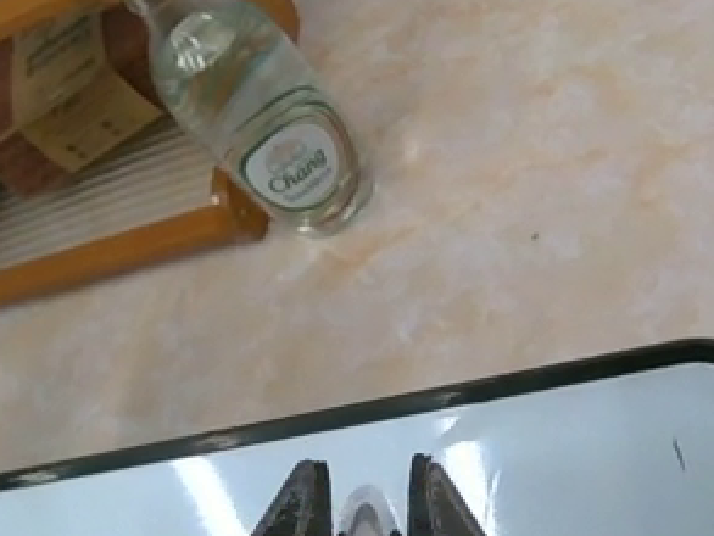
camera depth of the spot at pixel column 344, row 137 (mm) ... 478
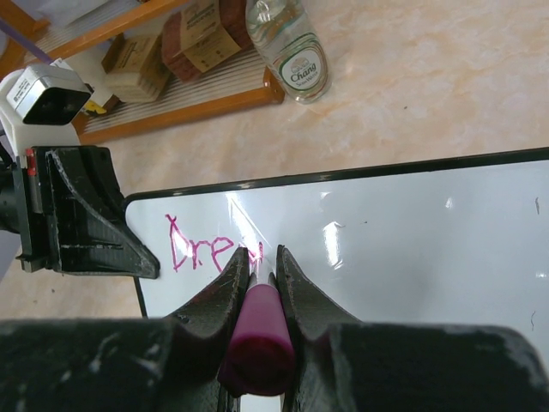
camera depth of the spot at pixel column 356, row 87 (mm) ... 403
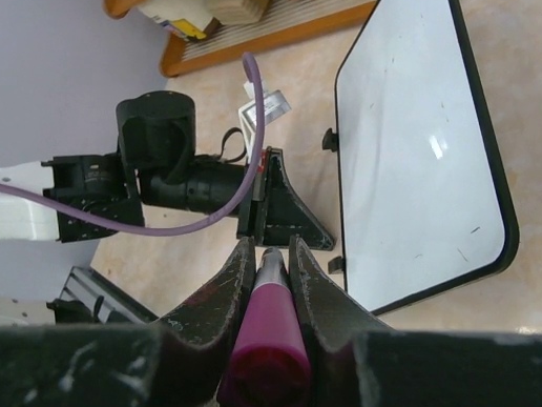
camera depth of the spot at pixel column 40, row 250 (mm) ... 784
